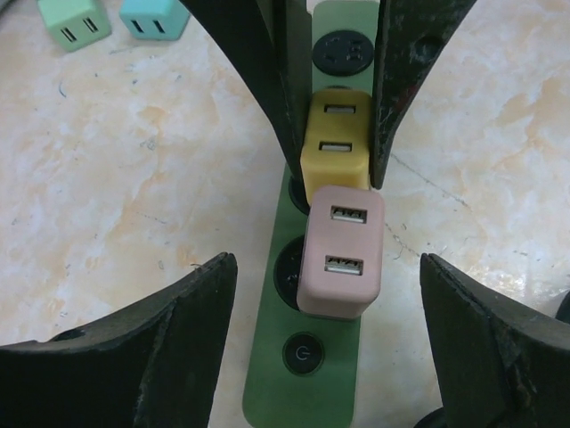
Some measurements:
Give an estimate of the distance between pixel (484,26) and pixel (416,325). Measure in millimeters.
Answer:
approx. 210 mm
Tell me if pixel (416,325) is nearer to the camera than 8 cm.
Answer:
no
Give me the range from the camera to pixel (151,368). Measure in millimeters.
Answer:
approx. 83 mm
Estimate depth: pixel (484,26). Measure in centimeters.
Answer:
approx. 25.0 cm
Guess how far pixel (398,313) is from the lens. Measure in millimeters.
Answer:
approx. 186 mm
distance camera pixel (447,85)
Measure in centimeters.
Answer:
approx. 23.7 cm
